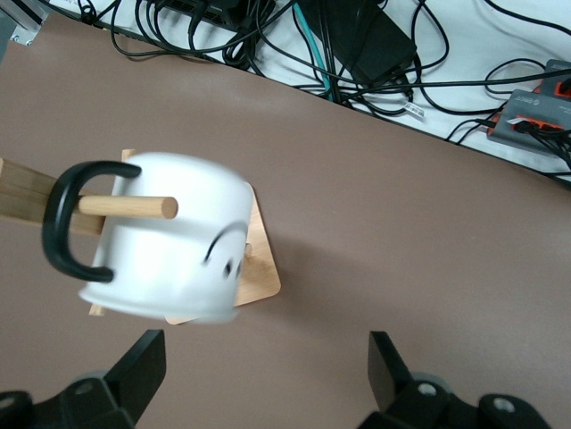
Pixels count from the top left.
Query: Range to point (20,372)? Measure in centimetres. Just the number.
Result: 47.4
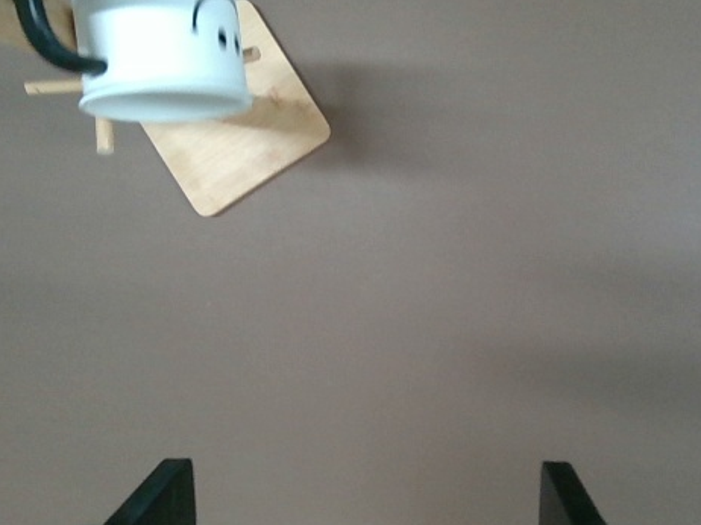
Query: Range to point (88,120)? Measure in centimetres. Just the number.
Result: 63.6
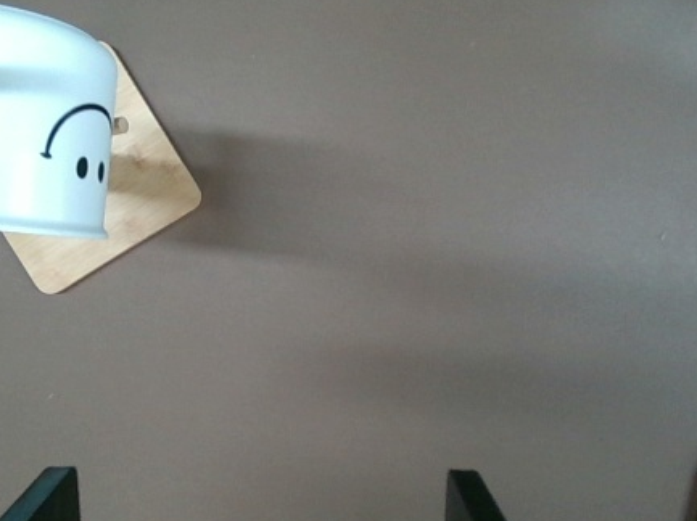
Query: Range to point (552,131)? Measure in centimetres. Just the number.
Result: 54.4
